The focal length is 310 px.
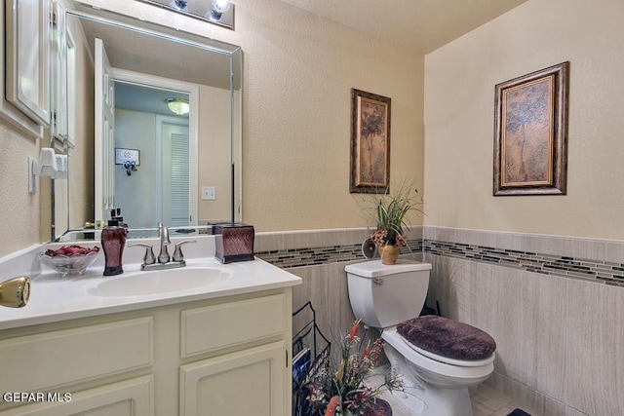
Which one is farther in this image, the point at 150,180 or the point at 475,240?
the point at 475,240

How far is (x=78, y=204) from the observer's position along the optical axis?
4.16ft

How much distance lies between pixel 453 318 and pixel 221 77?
1984 mm

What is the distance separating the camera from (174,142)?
1.44 metres

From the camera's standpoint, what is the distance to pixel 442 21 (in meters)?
1.81

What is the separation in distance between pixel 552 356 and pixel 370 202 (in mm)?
1210

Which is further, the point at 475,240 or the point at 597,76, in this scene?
the point at 475,240

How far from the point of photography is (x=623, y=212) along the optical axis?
4.36 ft

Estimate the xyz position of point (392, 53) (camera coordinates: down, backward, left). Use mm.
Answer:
(-1025, -2045, -532)

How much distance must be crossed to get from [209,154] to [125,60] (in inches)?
20.4

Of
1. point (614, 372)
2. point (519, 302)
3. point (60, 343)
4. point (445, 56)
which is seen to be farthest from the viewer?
point (445, 56)

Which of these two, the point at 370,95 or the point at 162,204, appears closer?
the point at 162,204

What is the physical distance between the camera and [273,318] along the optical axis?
1046 millimetres

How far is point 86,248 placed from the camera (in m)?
1.15

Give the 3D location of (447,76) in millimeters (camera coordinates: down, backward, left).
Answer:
(-879, -2066, -902)

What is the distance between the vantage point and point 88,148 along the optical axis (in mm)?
1303

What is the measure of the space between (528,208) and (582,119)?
48cm

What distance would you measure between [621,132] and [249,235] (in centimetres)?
169

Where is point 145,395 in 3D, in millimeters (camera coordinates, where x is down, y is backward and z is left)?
(506, -835, 449)

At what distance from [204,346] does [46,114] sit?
100 cm

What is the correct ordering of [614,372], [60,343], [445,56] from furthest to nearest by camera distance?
[445,56]
[614,372]
[60,343]

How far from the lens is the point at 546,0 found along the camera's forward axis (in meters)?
1.56

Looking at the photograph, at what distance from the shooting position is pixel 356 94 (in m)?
1.89
